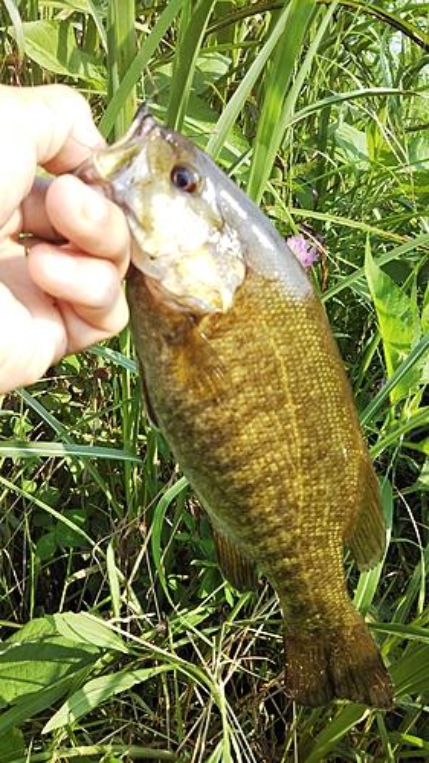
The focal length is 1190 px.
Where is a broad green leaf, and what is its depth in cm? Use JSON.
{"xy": [396, 325], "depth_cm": 56.2}
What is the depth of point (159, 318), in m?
0.47
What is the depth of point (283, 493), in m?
0.51
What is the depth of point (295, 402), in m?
0.50
